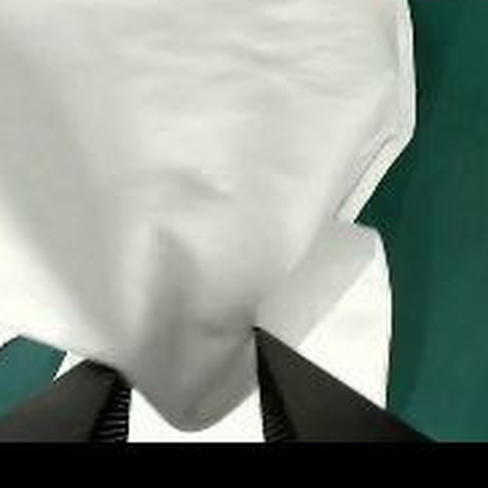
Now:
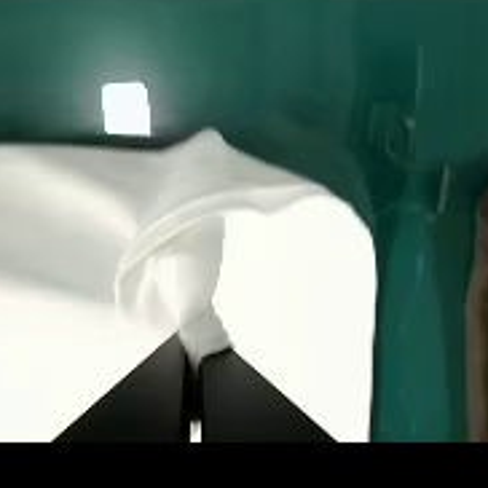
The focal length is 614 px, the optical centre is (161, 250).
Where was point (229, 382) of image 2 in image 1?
on the gripper
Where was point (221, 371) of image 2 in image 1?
on the gripper
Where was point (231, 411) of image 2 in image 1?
on the gripper
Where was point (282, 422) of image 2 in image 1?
on the gripper
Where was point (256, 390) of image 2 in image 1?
on the gripper
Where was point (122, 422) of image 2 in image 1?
on the gripper
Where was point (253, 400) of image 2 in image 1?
on the gripper
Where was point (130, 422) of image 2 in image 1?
on the gripper
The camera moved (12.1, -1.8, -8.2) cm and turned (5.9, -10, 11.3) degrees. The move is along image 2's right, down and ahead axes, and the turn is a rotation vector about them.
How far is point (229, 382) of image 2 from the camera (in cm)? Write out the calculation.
In image 1: it moves with the camera, so can't triangulate
Depth ≈ 13.1 cm
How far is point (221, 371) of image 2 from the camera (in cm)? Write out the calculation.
In image 1: it moves with the camera, so can't triangulate
Depth ≈ 13.7 cm
